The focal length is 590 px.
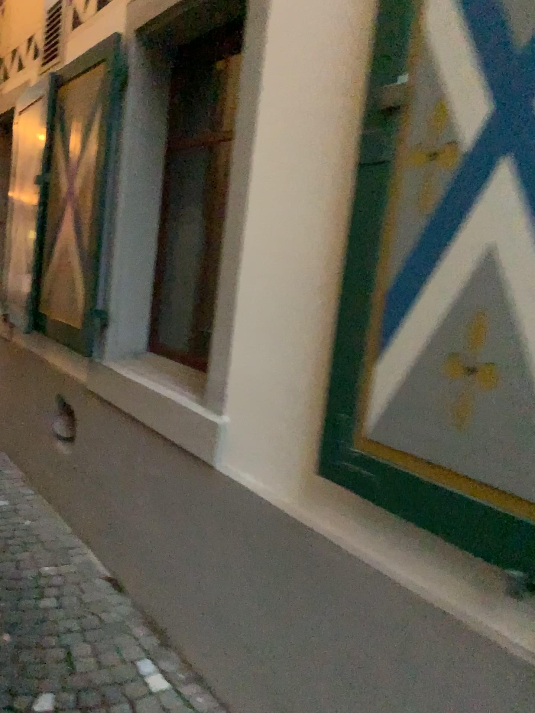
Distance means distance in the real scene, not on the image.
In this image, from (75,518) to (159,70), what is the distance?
226 cm

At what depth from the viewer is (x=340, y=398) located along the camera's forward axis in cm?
158

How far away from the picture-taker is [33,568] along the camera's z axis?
263cm

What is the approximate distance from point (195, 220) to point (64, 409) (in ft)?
4.56

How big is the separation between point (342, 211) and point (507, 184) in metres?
0.55

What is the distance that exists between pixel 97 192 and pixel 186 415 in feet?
4.61

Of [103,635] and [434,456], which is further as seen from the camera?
[103,635]

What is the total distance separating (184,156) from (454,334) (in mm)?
2070

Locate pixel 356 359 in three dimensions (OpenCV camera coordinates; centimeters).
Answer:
(23, 3, 151)

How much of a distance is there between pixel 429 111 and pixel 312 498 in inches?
40.3

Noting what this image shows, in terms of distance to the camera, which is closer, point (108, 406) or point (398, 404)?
point (398, 404)

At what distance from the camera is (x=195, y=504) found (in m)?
2.12

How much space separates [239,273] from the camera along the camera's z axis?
197cm

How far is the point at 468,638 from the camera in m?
1.21

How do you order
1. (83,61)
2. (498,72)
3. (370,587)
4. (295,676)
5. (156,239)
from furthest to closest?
(83,61) → (156,239) → (295,676) → (370,587) → (498,72)

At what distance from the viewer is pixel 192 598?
2.10 m

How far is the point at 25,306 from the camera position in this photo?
3.67 metres

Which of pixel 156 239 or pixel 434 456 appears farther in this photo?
pixel 156 239

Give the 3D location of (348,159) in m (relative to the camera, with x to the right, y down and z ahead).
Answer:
(0.22, -0.50, 1.57)

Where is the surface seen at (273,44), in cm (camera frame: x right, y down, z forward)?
(2, -94, 183)

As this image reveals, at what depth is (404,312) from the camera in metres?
1.30

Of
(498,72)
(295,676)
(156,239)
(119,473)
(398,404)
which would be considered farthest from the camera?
(156,239)

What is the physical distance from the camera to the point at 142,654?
2102mm
